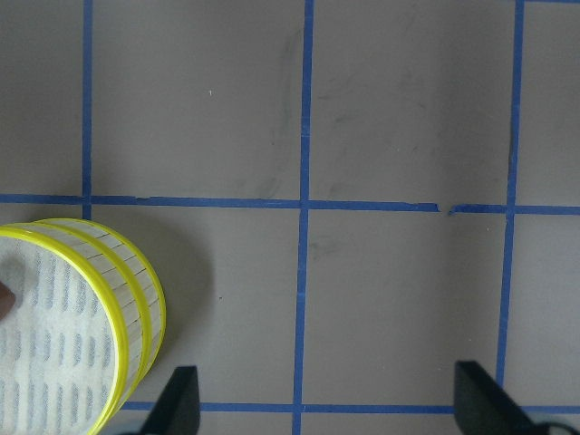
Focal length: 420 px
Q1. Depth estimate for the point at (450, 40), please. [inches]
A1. I'd estimate 18.3 inches.

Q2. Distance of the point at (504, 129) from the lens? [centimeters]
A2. Approximately 47.4 centimeters.

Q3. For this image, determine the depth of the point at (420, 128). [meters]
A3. Roughly 0.472 meters from the viewpoint.

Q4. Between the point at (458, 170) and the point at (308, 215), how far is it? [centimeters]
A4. Best guess: 17.7 centimeters.

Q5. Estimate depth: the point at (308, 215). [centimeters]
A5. I'd say 47.5 centimeters.

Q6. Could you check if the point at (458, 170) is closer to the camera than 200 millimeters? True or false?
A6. False

